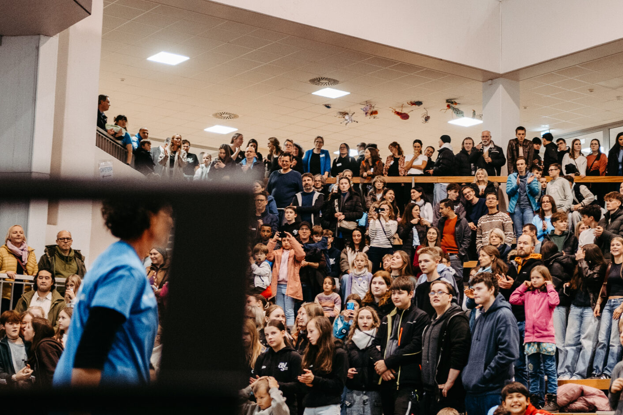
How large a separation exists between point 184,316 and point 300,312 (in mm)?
8091

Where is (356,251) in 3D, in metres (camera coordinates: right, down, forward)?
(0.58, 0.57, 11.84)

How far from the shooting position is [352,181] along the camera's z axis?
1307cm

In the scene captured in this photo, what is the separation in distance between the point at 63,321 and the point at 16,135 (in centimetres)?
1120

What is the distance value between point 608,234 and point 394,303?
3.09m

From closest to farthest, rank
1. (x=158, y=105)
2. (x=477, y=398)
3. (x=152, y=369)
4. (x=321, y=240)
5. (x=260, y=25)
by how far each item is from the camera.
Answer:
(x=152, y=369), (x=477, y=398), (x=321, y=240), (x=260, y=25), (x=158, y=105)

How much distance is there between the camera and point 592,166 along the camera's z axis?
556 inches

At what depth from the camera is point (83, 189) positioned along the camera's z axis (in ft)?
2.52

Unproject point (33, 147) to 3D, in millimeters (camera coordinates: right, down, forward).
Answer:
(-3514, -768, 12200)

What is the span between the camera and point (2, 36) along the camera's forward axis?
41.4 feet

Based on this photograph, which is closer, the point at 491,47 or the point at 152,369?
the point at 152,369

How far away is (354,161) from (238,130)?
27.2ft

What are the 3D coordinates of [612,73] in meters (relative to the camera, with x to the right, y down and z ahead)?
(5.89, -2.63, 17.57)

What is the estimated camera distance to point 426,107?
1985cm

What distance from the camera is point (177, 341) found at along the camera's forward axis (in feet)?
2.40

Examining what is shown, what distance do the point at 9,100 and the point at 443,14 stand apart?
801 cm

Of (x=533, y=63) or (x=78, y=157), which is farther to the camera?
(x=533, y=63)

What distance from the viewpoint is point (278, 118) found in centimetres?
2081

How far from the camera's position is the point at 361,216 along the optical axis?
1250 centimetres

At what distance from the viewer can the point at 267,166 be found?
14014mm

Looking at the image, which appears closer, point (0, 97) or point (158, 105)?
point (0, 97)

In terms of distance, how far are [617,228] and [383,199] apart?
3.50 m

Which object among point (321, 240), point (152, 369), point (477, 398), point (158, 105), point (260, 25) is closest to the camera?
point (152, 369)
